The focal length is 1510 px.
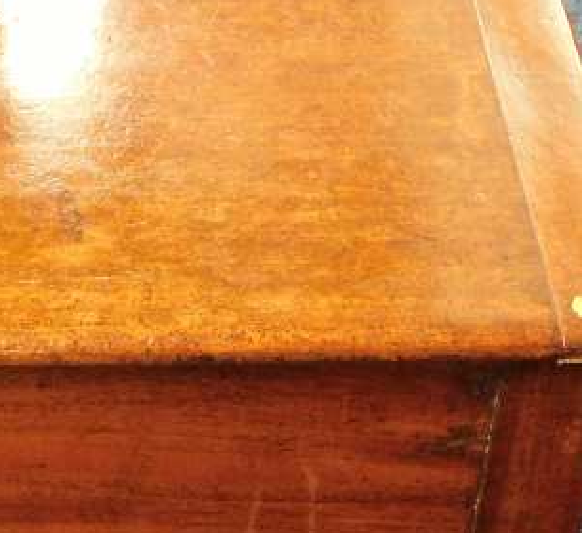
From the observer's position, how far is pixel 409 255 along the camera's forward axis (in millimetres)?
867

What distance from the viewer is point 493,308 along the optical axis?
83 cm

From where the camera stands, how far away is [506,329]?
817 millimetres

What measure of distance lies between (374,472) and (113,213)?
0.22 metres

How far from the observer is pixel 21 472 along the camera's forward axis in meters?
0.88

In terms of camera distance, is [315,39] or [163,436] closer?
[163,436]

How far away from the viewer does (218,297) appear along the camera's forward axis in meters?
0.82

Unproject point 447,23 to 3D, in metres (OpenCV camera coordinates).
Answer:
(0.11, -0.17, 1.06)

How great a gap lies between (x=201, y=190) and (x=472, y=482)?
24cm

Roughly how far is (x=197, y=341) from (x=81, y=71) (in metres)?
0.28

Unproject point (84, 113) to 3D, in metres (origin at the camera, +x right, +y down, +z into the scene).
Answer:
(-0.13, -0.10, 0.97)

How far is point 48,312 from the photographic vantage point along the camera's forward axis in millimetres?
807

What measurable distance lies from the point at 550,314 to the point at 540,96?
0.22 metres

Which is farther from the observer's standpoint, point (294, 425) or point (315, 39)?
point (315, 39)

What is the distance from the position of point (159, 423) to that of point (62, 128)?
0.69 feet

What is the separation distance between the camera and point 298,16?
107 centimetres

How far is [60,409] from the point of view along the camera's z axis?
2.79ft

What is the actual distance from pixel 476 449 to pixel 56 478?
25cm

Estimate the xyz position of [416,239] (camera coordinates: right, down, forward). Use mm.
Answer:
(72, -15, 879)

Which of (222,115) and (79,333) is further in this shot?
(222,115)

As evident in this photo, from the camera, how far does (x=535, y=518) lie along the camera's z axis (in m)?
0.90
